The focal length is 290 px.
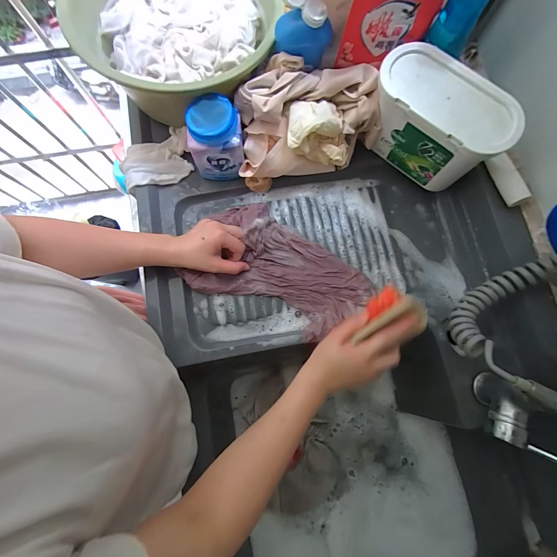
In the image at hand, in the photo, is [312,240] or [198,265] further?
[312,240]

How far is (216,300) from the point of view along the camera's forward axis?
1.681 feet

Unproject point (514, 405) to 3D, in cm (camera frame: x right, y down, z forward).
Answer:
(32.2, 17.4, 39.9)

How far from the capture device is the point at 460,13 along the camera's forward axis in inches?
15.19

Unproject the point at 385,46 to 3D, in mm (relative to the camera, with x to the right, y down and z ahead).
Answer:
(162, -351, 442)

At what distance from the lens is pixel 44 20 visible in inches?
30.82

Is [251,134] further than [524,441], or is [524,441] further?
[251,134]

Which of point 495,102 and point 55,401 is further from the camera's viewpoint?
point 495,102

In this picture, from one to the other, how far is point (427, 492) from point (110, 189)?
68.36 inches

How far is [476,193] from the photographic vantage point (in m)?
0.51

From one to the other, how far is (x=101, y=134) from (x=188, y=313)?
110.2 cm

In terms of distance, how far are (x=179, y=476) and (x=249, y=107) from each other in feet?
1.92

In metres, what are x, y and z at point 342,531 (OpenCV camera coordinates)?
(0.134, 0.534, 0.616)

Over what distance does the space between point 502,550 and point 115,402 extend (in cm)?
76.1

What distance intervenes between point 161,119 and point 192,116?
0.14 m

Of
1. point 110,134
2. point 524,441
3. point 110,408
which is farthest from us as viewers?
point 110,134

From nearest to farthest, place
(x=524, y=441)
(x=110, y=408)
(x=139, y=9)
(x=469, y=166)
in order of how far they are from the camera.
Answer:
1. (x=110, y=408)
2. (x=524, y=441)
3. (x=469, y=166)
4. (x=139, y=9)

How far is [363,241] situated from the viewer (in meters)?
0.55

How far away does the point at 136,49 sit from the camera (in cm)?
49.5

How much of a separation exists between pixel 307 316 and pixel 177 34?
53.2 cm

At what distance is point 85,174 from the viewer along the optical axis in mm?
1462

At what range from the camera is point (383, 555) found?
0.61 m

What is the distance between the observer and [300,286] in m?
0.52
